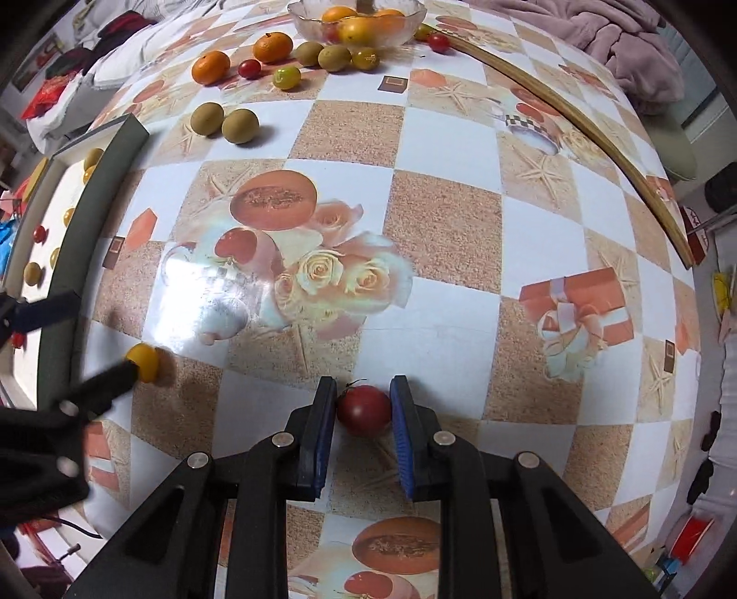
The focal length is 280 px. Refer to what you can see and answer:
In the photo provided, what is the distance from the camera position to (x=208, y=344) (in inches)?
5.32

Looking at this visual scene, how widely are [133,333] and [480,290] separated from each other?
0.207m

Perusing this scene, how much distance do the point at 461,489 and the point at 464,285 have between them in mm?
104

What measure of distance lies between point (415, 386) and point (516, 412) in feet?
0.187

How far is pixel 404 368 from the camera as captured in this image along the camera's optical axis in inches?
5.15

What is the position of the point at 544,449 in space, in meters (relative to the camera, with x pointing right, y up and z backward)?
(0.101, -0.075, -0.120)

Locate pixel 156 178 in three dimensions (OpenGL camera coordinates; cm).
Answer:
(-15.8, 10.5, -15.8)

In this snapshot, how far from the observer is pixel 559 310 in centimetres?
13.3

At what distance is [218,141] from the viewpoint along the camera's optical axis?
16.1 cm

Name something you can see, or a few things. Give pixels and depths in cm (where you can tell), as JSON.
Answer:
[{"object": "wooden strip", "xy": [575, 120]}, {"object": "red tomato", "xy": [363, 409], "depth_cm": 10.6}]

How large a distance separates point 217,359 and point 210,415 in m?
0.031

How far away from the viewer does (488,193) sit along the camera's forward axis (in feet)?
0.480

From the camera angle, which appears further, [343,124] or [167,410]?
[343,124]

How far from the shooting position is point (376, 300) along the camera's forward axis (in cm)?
13.7

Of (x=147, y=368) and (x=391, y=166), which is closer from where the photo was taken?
(x=147, y=368)

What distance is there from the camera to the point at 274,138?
0.158 metres

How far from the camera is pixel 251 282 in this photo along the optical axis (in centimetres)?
14.0

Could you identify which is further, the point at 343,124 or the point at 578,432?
the point at 343,124
